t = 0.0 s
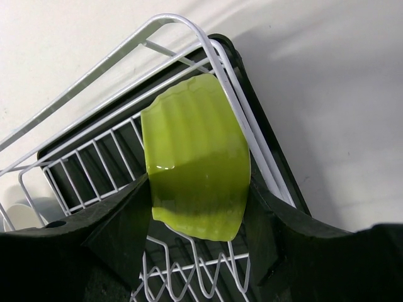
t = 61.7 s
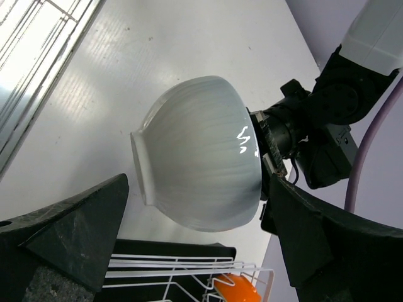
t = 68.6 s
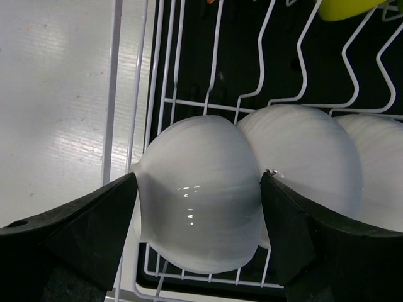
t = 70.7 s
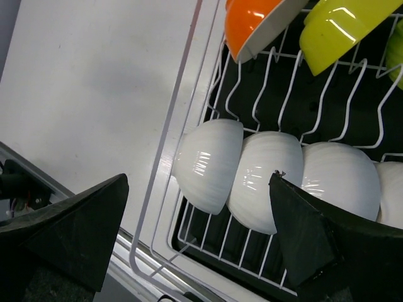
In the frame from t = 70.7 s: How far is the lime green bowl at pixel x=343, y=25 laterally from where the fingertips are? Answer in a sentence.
The horizontal offset in the image from the tool tip to the lime green bowl at pixel x=343, y=25 is 4.9 inches to the right.
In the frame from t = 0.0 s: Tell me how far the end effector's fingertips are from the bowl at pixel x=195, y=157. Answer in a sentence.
The bowl at pixel x=195, y=157 is located 1.1 inches from the end effector's fingertips.
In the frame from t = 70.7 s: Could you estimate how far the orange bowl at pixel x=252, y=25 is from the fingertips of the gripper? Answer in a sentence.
The separation between the fingertips and the orange bowl at pixel x=252, y=25 measures 7.0 inches.
